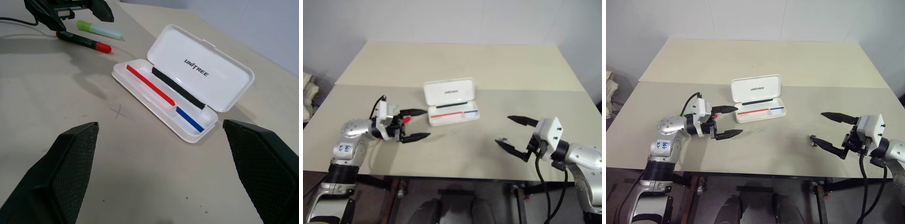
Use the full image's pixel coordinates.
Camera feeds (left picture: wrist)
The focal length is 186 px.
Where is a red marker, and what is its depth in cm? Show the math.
Location: (84, 41)
Edges: (56, 33), (110, 49)
Size in the image = sqrt((110 - 56)^2 + (49 - 33)^2) = 56 px
Physical size ≈ 11.3 cm
Distance from the camera = focal length * physical size / size in the image = 186 * 11.3 / 56 = 37.5 cm
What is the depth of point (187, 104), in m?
0.32
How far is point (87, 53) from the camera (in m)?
0.37
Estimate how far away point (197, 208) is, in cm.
20.6
